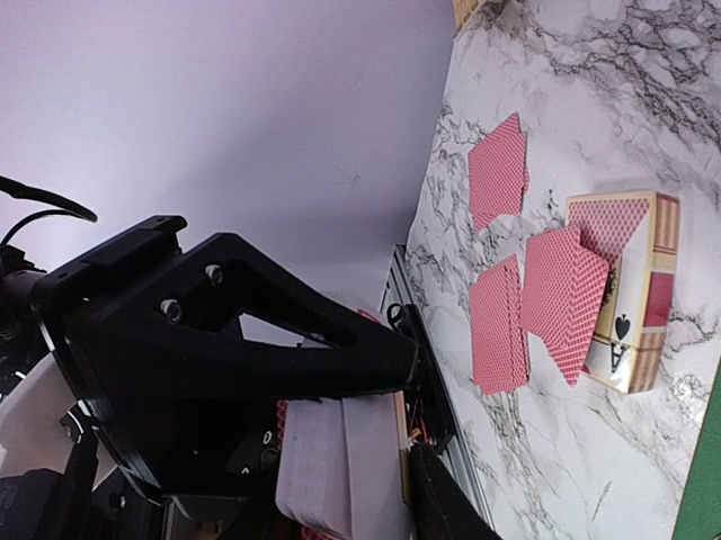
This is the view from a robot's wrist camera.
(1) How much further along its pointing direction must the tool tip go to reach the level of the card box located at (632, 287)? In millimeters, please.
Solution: 60
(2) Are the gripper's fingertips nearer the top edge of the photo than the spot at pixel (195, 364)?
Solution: no
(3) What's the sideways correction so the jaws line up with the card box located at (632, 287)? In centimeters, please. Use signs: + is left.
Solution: -12.3
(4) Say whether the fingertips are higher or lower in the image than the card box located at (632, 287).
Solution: lower
